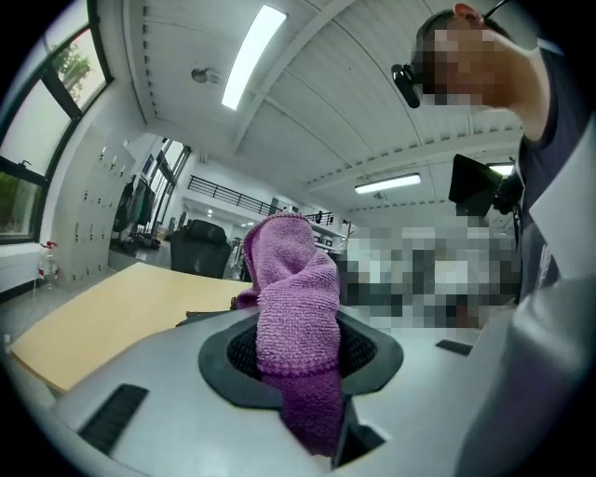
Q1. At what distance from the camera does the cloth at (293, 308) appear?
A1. 0.074 m

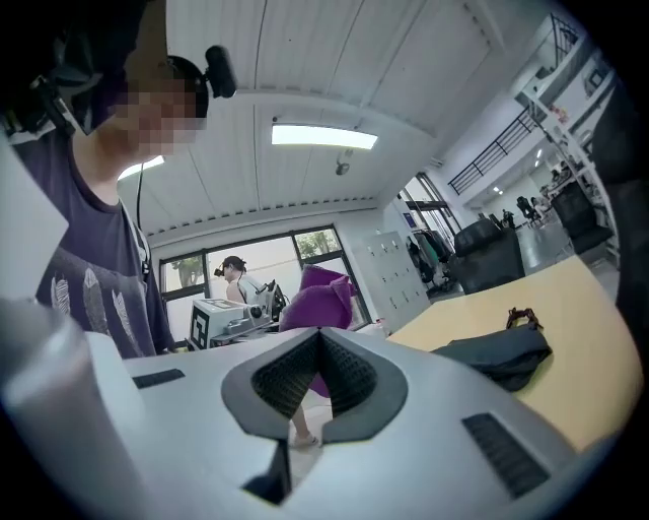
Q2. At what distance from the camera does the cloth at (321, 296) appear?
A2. 0.139 m

